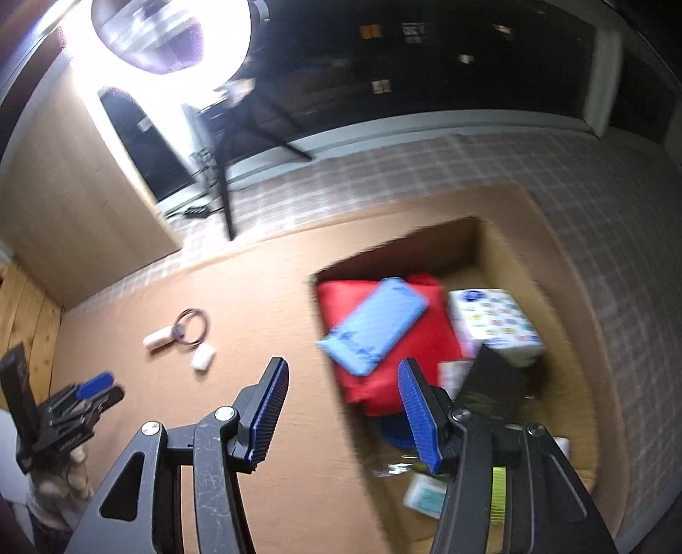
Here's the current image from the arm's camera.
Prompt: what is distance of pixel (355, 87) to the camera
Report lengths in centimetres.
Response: 33.9 centimetres

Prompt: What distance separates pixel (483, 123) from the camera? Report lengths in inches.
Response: 14.5 inches

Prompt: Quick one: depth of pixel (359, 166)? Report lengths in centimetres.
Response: 37.1 centimetres

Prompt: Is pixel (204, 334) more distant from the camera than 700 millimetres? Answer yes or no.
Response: no

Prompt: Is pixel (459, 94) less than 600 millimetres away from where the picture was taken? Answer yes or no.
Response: yes

